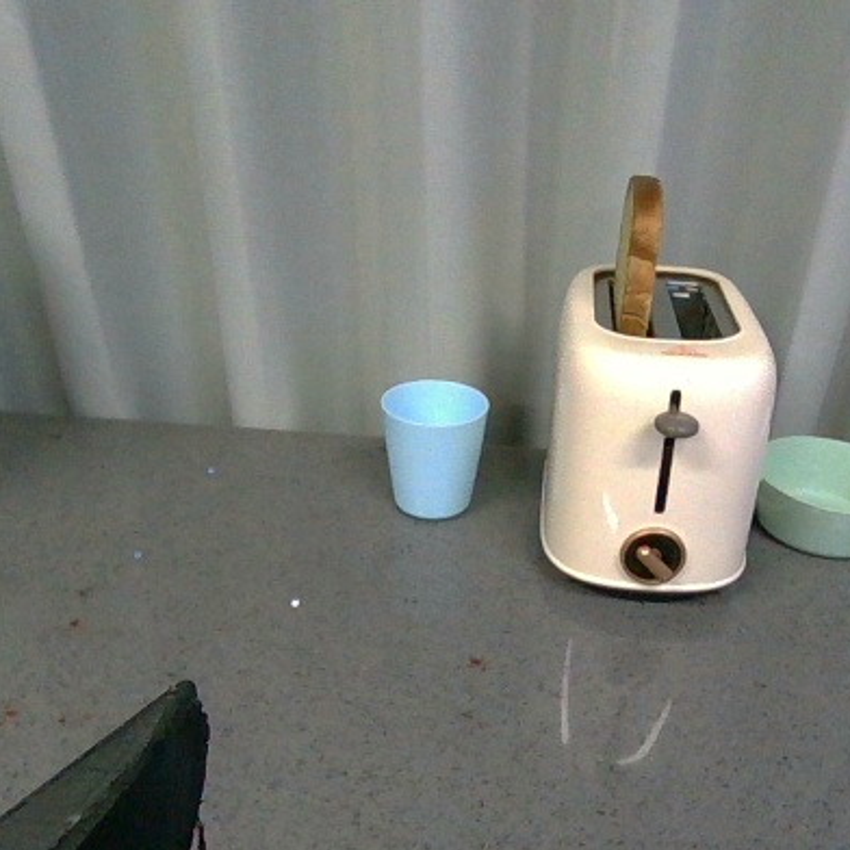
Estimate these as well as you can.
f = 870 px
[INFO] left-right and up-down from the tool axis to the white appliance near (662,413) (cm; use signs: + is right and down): [+9.3, +11.4]
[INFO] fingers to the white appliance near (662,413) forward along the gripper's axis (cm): 37.5
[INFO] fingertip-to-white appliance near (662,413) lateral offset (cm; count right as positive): +9.3
